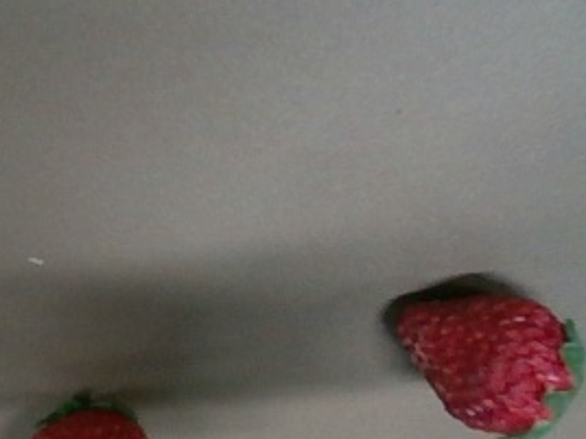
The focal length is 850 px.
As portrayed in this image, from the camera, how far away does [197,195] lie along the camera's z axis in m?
0.17

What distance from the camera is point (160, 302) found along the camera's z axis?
0.18 m

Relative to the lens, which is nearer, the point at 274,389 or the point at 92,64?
the point at 92,64

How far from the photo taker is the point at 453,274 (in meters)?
0.19

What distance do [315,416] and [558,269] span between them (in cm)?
6.4

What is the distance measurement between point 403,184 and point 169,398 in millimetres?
74

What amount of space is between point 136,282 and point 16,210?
0.03 meters

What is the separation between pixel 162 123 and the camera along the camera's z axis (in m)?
0.16

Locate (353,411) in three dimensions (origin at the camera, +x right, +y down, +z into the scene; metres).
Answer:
(0.014, 0.047, 0.208)

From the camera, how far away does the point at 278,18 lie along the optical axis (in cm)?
15.5

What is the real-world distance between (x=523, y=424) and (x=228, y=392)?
0.212 feet

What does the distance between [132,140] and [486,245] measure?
7.9 centimetres

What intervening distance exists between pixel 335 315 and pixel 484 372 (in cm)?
3.4

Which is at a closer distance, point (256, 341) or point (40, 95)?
point (40, 95)

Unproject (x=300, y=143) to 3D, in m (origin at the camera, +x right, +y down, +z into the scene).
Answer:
(0.001, -0.015, 0.169)

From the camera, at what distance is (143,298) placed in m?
0.18

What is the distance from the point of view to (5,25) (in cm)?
14.7

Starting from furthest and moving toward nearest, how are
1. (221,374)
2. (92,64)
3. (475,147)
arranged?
(221,374)
(475,147)
(92,64)

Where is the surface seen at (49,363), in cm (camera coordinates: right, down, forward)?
(-5.6, 3.3, 18.7)

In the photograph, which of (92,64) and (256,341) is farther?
(256,341)

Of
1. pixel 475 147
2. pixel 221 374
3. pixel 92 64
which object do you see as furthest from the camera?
pixel 221 374

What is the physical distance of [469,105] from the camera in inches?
6.74

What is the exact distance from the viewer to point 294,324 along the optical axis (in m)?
0.19
